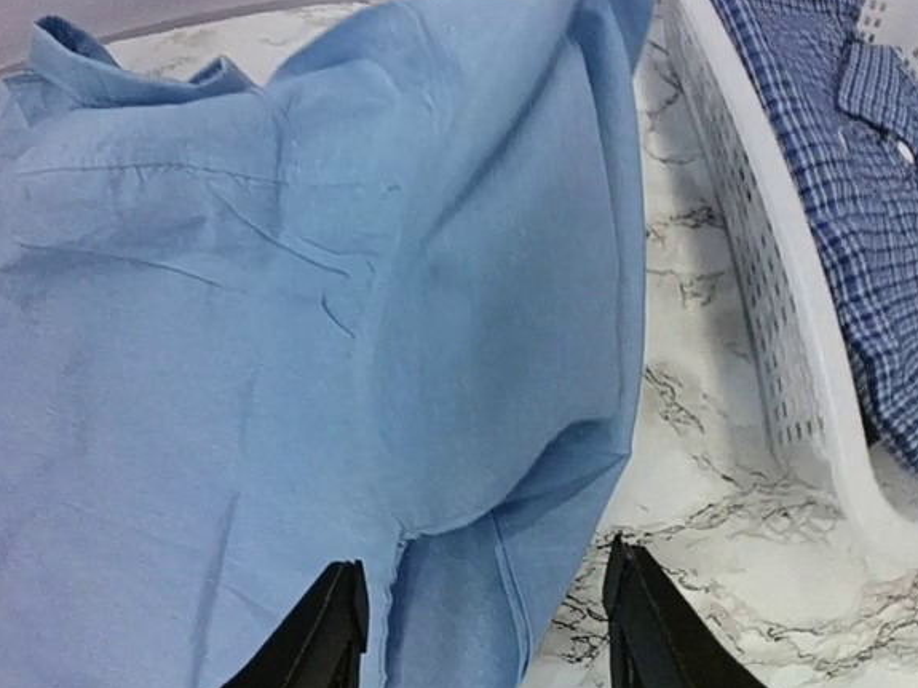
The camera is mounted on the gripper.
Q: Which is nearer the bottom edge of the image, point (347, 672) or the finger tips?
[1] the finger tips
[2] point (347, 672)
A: 2
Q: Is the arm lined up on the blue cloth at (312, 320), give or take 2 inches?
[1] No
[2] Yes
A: 1
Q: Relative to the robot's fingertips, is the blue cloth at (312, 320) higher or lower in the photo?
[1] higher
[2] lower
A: 1
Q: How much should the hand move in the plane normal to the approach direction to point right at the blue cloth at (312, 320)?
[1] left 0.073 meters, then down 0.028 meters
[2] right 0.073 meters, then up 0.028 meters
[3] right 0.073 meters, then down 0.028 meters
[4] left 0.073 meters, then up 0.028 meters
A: 1
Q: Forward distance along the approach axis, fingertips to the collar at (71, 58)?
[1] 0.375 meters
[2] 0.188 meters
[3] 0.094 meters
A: 2
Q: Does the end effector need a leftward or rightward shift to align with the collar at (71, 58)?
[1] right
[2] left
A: 2
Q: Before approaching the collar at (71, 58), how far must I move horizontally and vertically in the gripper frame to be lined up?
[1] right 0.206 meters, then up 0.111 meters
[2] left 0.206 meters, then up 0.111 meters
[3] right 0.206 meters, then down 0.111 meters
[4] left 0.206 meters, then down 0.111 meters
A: 2
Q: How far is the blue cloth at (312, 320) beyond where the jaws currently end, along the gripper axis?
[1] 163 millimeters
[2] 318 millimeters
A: 1
